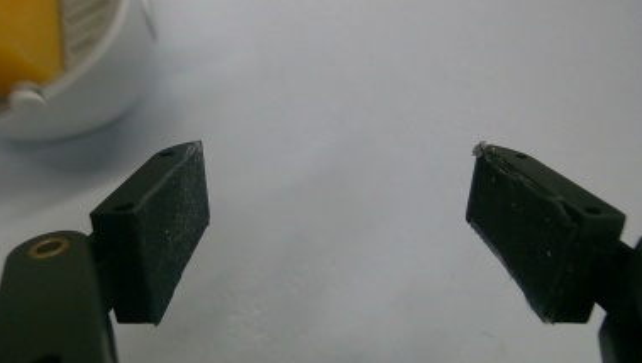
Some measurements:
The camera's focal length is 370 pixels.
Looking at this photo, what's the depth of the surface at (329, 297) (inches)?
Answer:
6.1 inches.
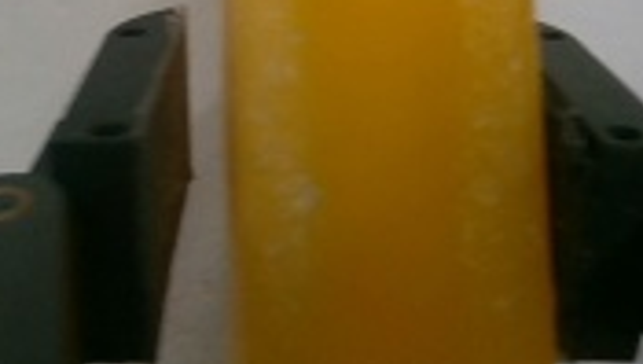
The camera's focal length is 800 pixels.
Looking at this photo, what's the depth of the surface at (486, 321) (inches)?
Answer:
2.9 inches.
